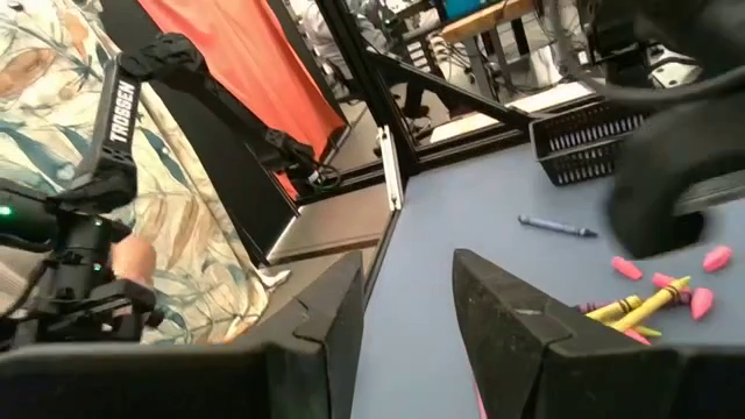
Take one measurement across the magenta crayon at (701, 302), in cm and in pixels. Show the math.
True span ≈ 2.5 cm
Edge pixels: (697, 319), (705, 288)
Span in pixels = √((705 - 697)² + (319 - 288)²) = 32 px
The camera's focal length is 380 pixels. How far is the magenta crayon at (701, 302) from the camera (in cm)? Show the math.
Distance from the camera = focal length · true span / span in pixels = 380 · 2.5 / 32 = 29.7 cm
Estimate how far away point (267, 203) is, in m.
2.71
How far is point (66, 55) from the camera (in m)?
1.52
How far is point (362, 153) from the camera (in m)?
3.33
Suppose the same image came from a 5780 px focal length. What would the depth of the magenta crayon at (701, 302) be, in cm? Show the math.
Distance from the camera = focal length · true span / span in pixels = 5780 · 2.5 / 32 = 451.6 cm
